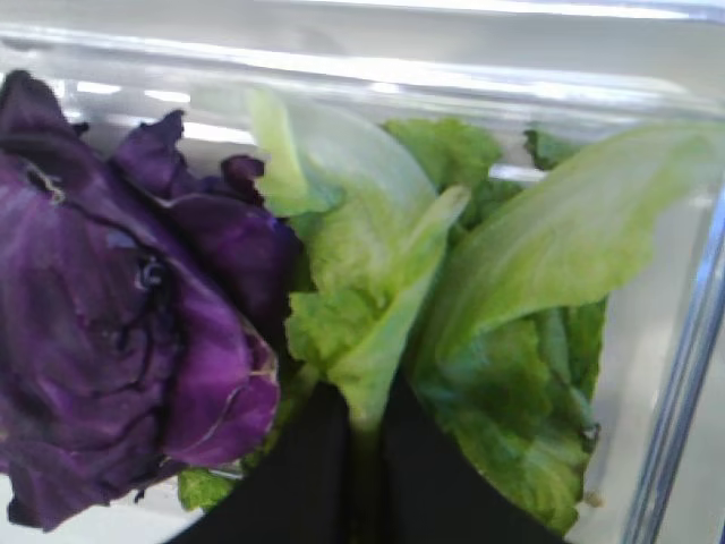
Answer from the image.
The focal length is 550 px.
Q: Find the depth of point (x=20, y=37). In inches, please.
A: 5.9
Q: Determine whether point (x=496, y=188) or point (x=432, y=493) is closer to the camera.
A: point (x=432, y=493)
Q: How far off is point (x=461, y=339) from whoever took this picture? In inches, please.
A: 4.2
Q: What's the z-distance of point (x=621, y=48) from the camera? In inches, please.
A: 4.9
